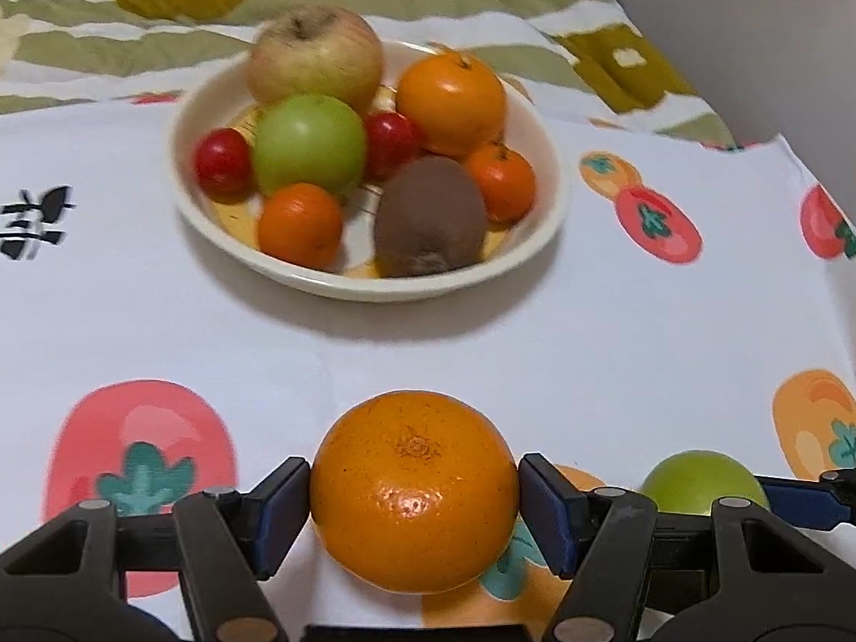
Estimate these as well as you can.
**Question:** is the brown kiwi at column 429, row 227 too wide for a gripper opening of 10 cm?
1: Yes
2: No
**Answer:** 2

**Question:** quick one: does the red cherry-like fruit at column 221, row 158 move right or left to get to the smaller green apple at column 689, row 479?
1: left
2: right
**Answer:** 2

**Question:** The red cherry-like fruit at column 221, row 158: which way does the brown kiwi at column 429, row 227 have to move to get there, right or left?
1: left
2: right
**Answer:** 1

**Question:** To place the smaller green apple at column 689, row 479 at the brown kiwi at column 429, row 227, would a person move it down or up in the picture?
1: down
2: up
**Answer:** 2

